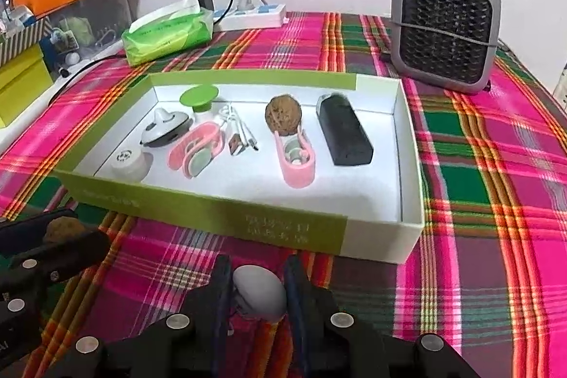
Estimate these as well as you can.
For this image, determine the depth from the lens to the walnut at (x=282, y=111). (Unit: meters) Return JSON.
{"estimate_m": 0.215}
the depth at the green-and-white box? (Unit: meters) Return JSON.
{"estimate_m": 0.128}
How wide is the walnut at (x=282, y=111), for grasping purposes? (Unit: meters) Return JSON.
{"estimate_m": 0.027}
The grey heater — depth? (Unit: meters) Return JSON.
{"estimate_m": 0.204}
